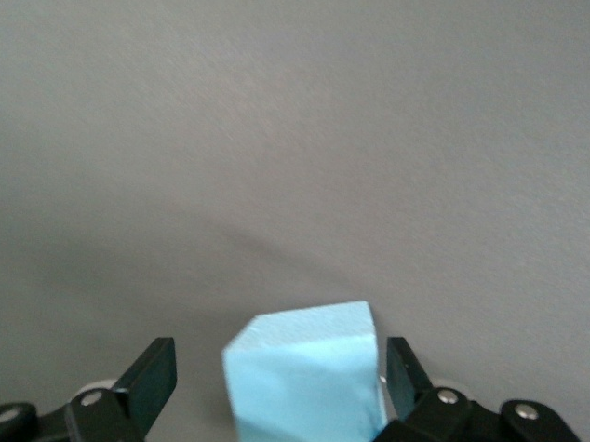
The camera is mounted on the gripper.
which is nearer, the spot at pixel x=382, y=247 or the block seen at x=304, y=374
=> The block seen at x=304, y=374.
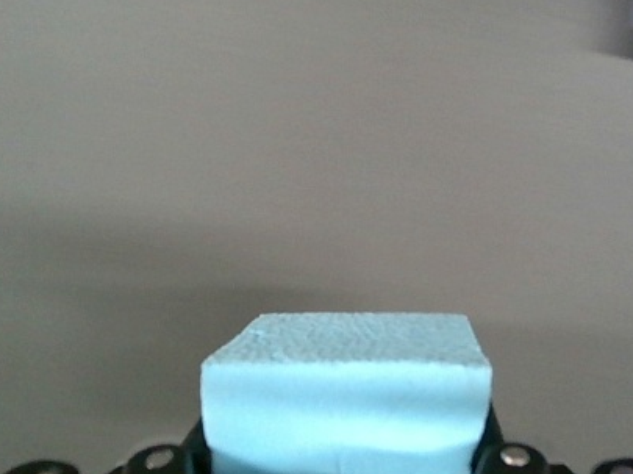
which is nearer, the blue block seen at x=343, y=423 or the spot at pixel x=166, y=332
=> The blue block seen at x=343, y=423.
